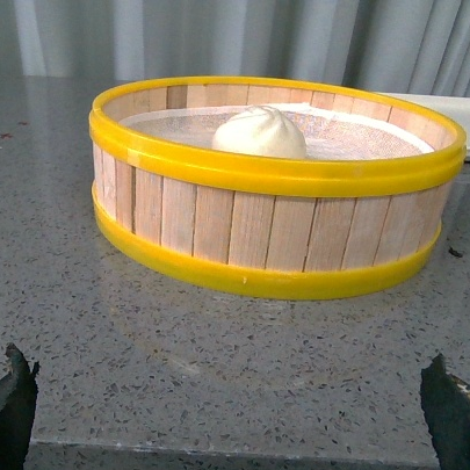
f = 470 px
Shift needed to aim at the bun at pixel (x=259, y=130), excluding any forward motion, in cm? No need to be exact. Format: JSON Count right and up as positive.
=> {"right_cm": 4, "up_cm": 1}
Does reaching the steamer basket at pixel (x=275, y=228) mean moving the hand left or right? Format: JSON
=> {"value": "right"}
